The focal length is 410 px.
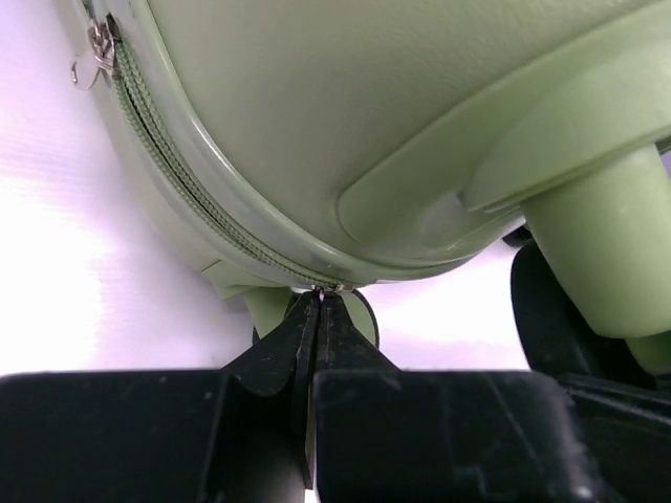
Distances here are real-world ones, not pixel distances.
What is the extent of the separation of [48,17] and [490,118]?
0.251m

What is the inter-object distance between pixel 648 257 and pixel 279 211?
85mm

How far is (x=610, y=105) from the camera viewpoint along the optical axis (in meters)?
0.072

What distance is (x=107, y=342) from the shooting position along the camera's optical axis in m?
0.199

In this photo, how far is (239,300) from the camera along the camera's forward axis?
0.781ft

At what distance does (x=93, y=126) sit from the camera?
0.710ft

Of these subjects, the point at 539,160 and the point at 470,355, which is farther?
the point at 470,355

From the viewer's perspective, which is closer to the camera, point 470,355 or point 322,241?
point 322,241

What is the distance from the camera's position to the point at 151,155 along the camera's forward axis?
0.115m

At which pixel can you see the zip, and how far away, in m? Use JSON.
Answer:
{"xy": [189, 178], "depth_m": 0.115}

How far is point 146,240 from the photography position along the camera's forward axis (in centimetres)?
21.9

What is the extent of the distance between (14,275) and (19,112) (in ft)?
0.267

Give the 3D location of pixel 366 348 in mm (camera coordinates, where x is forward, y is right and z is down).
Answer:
(93, 6, 21)

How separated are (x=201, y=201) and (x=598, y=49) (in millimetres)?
100

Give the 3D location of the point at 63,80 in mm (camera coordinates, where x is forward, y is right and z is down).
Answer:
(214, -145, -93)

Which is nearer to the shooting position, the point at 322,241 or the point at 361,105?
the point at 361,105

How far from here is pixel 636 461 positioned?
0.245 feet

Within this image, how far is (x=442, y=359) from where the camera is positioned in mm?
309
